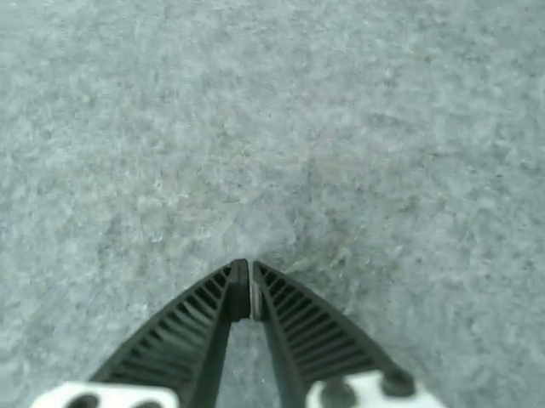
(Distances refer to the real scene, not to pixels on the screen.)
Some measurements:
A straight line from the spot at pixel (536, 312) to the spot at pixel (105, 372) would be 18.5 centimetres long.
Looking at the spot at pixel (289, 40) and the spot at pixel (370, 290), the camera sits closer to the spot at pixel (370, 290).
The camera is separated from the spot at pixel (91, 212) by 20.2 centimetres.
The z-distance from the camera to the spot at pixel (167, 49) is 26.4 centimetres.
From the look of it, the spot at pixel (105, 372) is 8.2 centimetres from the camera.
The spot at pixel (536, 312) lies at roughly 17.7 centimetres from the camera.
